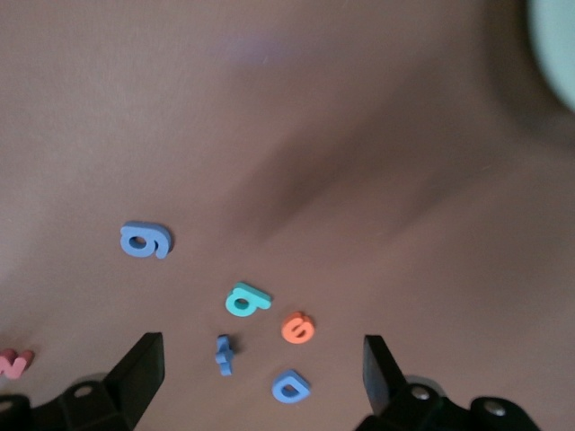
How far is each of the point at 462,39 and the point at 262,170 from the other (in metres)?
0.149

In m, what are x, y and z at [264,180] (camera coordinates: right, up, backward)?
(-0.017, 0.025, -0.241)

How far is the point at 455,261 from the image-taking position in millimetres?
280

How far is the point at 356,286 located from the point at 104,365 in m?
0.224

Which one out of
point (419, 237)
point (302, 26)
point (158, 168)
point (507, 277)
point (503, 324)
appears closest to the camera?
point (302, 26)

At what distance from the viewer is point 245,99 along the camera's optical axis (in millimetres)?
218

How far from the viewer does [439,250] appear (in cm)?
27.5

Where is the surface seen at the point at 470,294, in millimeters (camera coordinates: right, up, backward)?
(154, -67, -295)

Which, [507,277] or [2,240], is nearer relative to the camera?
[2,240]

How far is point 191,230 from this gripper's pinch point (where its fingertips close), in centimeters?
11.7

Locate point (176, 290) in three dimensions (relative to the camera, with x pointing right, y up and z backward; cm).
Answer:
(-8.8, -5.7, -27.0)

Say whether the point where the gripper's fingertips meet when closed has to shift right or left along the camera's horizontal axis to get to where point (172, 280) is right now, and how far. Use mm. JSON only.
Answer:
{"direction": "left", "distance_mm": 79}

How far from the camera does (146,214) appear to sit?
0.244 metres

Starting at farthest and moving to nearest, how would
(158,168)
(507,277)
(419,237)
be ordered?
(507,277)
(419,237)
(158,168)

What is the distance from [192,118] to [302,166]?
0.255ft

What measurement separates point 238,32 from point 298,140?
0.074m

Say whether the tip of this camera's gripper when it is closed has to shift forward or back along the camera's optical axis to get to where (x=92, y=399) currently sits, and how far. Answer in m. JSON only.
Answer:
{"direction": "back", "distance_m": 0.061}

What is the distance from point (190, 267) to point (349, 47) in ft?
0.615

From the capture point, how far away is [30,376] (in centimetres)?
29.2

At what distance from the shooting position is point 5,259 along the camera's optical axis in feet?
0.816

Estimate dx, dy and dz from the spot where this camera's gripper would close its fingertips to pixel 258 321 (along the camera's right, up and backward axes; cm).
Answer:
(-1.5, -2.8, -12.5)

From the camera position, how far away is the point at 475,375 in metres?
0.335

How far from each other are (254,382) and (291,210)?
0.566 ft

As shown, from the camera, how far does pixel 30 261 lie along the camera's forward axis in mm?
251

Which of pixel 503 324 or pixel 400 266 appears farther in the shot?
pixel 503 324

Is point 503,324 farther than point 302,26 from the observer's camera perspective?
Yes

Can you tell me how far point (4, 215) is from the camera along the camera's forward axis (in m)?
0.236
